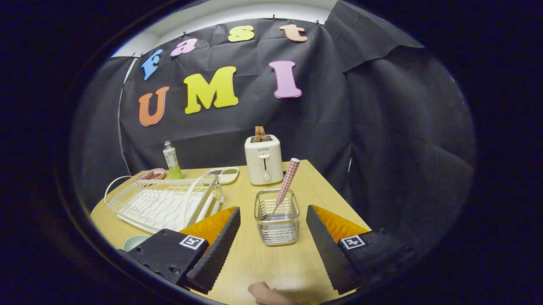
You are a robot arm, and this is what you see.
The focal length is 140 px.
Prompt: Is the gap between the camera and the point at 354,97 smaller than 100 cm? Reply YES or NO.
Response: YES

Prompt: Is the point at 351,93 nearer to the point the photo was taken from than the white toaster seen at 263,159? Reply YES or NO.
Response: NO

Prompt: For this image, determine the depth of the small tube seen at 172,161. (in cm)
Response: 49 cm

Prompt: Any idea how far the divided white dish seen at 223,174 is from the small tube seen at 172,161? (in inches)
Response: 10 in

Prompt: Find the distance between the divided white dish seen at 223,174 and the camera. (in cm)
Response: 56 cm

